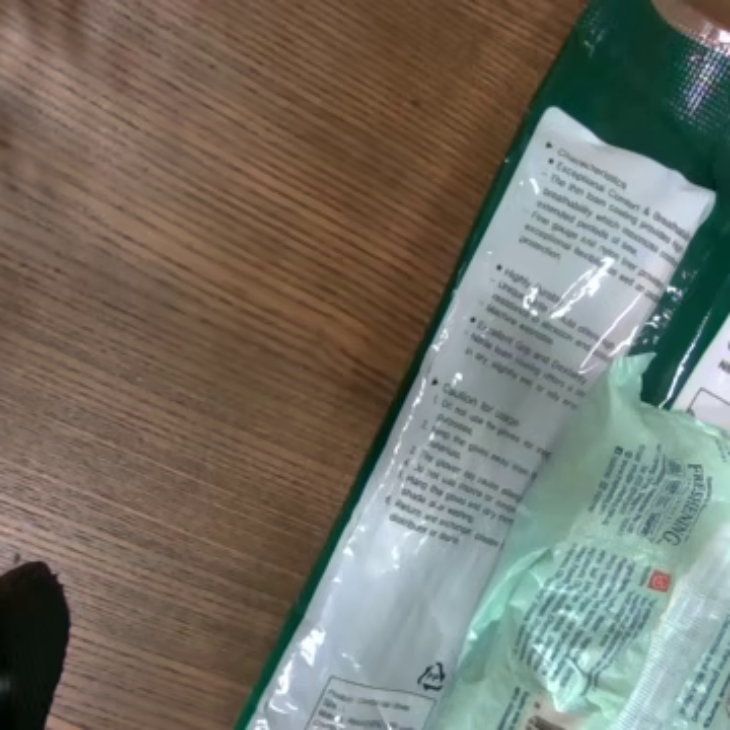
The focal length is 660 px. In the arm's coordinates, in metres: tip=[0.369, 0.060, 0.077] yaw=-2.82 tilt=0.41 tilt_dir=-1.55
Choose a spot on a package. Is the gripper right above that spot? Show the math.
Package: pixel (662, 505)
Where the gripper would land: (366, 468)
Error right in the picture ≈ 0.065 m
Error up in the picture ≈ -0.001 m
Picture right, in the arm's axes = (cos(yaw), sin(yaw)) = (cos(-2.82), sin(-2.82)) = (-0.949, -0.316)
Picture up, in the arm's axes = (-sin(yaw), cos(yaw)) = (0.316, -0.949)
Move = error right × picture right + error up × picture up = 0.065 × (-0.949, -0.316) + (-0.001) × (0.316, -0.949) = (-0.062, -0.020) m
Target = tip + move = (0.369, 0.060) + (-0.062, -0.020) = (0.307, 0.040) m
Distance to move = √((-0.062)² + (-0.020)²) = 0.065 m
Lined up (within 0.02 m)? 0.065 ≥ 0.02, so no
